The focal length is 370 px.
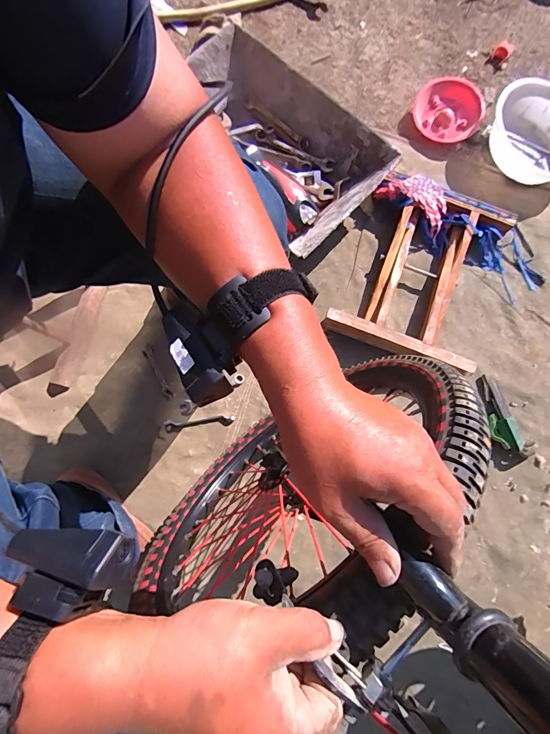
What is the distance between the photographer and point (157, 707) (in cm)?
17.3

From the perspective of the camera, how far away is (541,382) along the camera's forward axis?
761 millimetres

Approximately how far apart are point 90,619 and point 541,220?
3.559 ft

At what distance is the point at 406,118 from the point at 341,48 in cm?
26.6

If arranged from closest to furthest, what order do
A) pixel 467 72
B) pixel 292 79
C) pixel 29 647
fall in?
pixel 29 647 → pixel 292 79 → pixel 467 72

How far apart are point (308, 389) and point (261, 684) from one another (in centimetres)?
15.6

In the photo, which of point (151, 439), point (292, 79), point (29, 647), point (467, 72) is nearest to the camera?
point (29, 647)

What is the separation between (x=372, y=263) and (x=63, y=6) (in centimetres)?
72.8

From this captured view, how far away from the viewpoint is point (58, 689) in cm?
17.5

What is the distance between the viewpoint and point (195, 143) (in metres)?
0.251

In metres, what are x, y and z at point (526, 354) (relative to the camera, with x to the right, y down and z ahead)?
(0.540, -0.023, 0.775)

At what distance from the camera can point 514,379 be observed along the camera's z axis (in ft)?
2.495

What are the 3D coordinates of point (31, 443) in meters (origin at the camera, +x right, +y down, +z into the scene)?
(-0.478, 0.155, 0.737)

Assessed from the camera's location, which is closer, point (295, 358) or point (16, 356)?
point (295, 358)

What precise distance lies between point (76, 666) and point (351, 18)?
1.410m

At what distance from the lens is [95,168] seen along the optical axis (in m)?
0.267

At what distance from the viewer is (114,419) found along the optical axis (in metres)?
0.747

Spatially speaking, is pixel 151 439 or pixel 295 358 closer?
pixel 295 358

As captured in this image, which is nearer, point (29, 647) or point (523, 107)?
point (29, 647)

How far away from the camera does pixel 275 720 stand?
177 millimetres

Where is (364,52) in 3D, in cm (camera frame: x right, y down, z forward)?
(23.9, -82.3, 100.1)

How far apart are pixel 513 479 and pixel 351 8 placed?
1.268 m

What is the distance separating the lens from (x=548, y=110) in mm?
878
